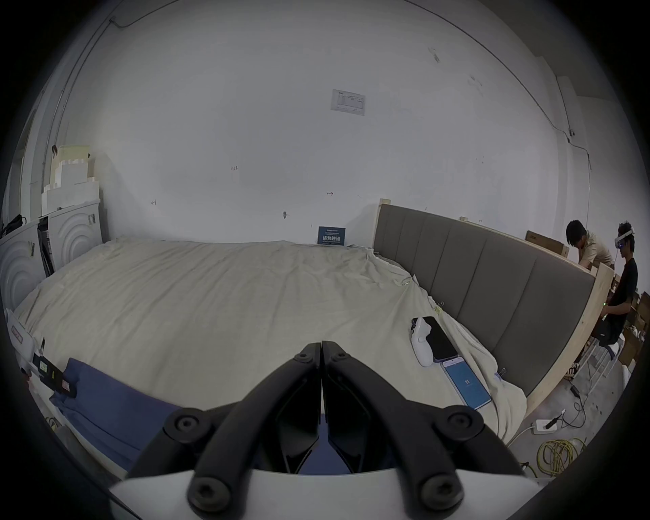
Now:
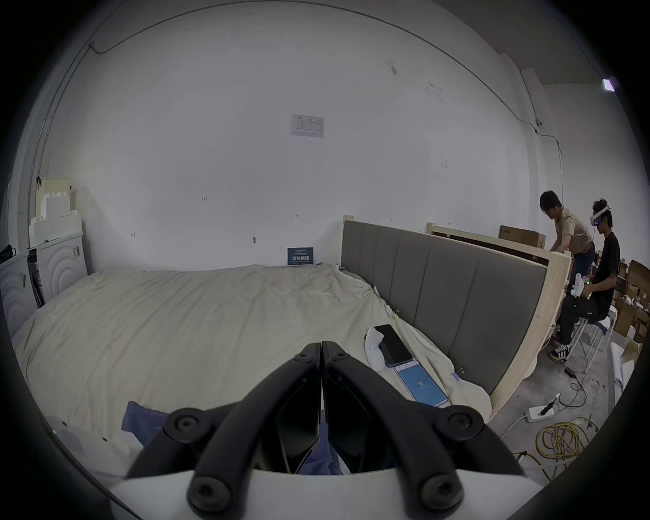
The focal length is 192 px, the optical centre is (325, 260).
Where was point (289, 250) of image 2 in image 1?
[321, 228]
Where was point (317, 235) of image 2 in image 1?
[351, 216]
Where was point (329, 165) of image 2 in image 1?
[369, 145]
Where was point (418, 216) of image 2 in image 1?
[452, 209]
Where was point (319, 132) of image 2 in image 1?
[360, 110]
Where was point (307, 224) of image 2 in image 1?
[342, 203]
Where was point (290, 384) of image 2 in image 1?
on the gripper
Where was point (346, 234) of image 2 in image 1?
[382, 218]
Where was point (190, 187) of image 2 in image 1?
[219, 155]
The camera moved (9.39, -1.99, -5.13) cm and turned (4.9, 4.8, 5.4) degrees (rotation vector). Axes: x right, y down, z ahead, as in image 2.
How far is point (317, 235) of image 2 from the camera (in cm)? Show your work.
In image 1: (351, 216)
Lens distortion: small
Without the rotation = (351, 216) rotated by (-4.9, -4.8, -5.4) degrees = (331, 232)
Shift in x = 331 - 317 = 14 px
Pixels from centre = 331 - 325 = 6 px
Depth = (focal length × move right - pixels from centre × move ahead) / shift = (192 × 9.39 - 6 × (-5.13)) / 14 = (1802.88 - (-30.78)) / 14 = 1833.66 / 14 = 131.0 cm
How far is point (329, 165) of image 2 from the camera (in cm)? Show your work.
In image 1: (369, 145)
Lens distortion: too large to triangulate
Estimated depth ≈ 120.1 cm
